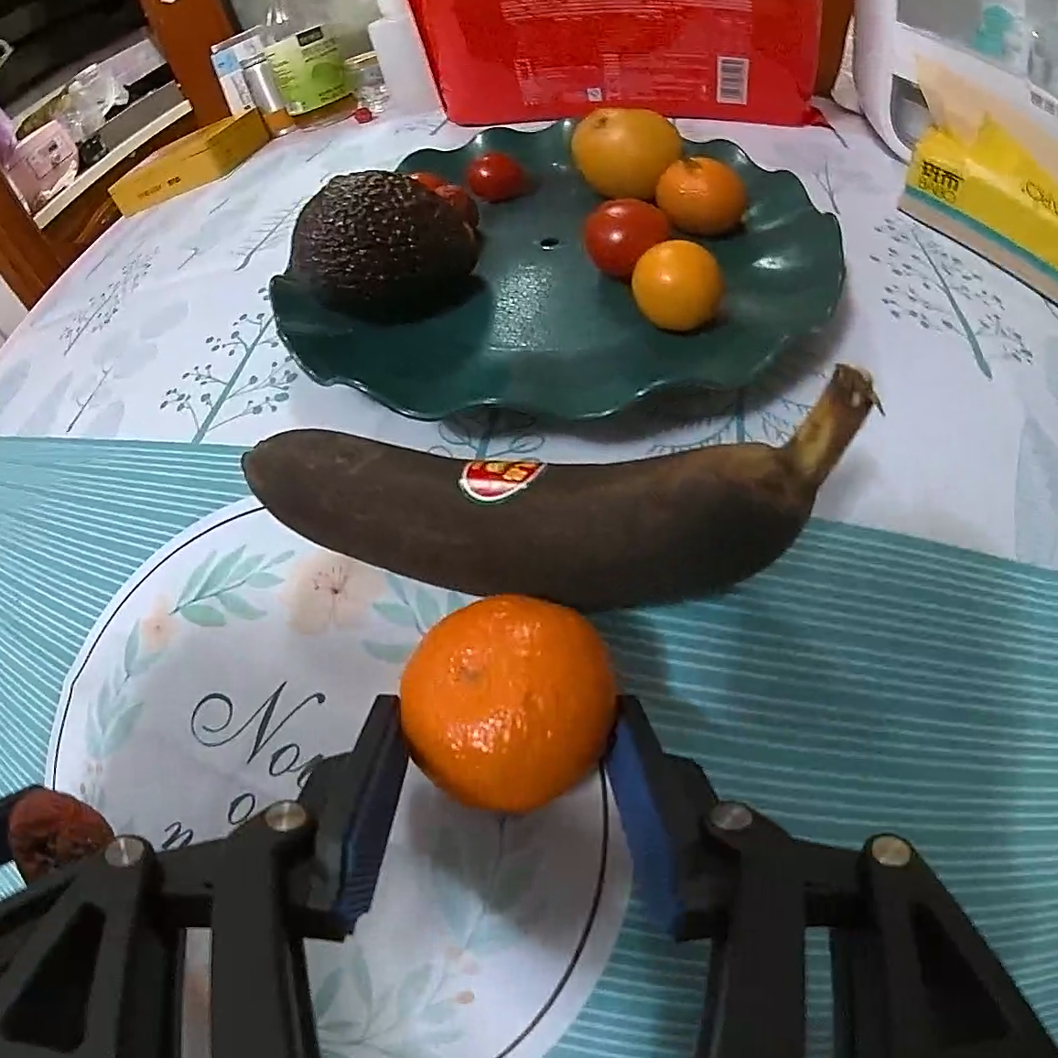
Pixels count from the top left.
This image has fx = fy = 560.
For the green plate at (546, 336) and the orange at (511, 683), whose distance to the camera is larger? the green plate
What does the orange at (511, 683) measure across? about 4.3 cm
